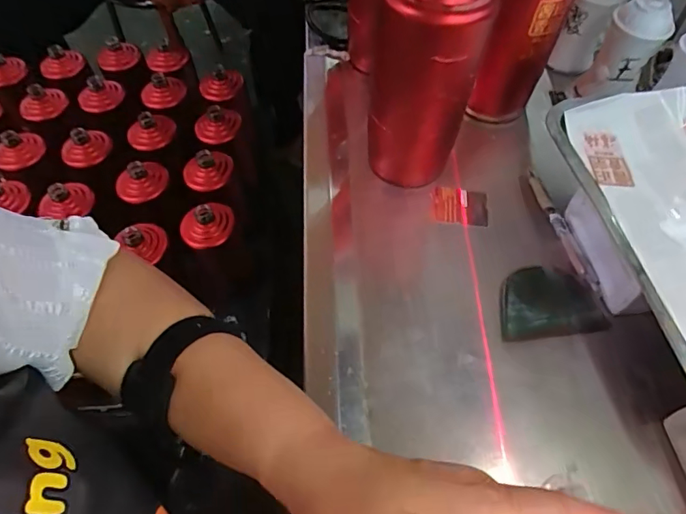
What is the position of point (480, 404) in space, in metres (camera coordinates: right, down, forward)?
(0.097, 0.104, 0.336)

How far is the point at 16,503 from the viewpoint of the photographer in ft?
0.61

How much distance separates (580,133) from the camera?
414mm

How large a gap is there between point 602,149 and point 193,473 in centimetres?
40.2

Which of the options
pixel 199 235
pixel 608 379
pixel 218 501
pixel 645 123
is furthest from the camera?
pixel 199 235

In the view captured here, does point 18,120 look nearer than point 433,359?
No

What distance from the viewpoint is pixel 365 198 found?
454 millimetres

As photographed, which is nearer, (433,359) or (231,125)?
(433,359)

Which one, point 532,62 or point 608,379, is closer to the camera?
point 608,379

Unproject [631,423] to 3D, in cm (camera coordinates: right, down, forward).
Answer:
(20.3, 11.7, 33.8)

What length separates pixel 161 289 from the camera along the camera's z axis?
32.4 cm

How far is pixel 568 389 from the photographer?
35.1 centimetres

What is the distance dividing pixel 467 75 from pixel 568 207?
6.12 inches

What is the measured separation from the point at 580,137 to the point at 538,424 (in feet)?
0.79

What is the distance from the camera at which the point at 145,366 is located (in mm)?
283

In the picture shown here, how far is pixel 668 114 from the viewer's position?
422 mm

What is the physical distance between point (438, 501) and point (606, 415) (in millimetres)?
208

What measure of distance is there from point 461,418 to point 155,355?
20.6 cm

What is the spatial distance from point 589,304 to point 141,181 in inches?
24.96

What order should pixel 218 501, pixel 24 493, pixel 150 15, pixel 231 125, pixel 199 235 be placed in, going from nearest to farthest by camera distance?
pixel 24 493 → pixel 218 501 → pixel 199 235 → pixel 231 125 → pixel 150 15

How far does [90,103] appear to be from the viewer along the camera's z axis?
818 millimetres

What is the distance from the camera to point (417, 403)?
34.4cm

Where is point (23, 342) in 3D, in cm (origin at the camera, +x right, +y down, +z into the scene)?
(-16.0, 4.3, 24.0)
